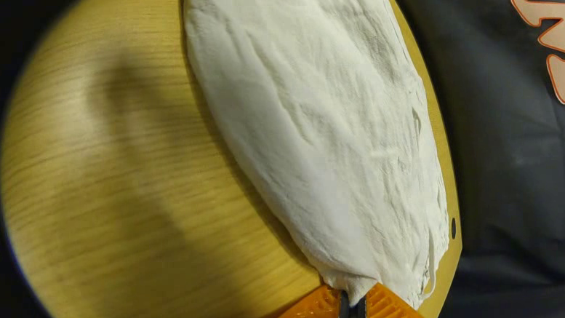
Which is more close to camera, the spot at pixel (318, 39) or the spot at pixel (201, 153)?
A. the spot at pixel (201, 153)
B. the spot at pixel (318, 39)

A.

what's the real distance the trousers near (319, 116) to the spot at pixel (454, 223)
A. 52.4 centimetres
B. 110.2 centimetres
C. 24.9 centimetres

A.

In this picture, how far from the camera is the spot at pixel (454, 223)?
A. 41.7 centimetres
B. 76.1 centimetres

A.

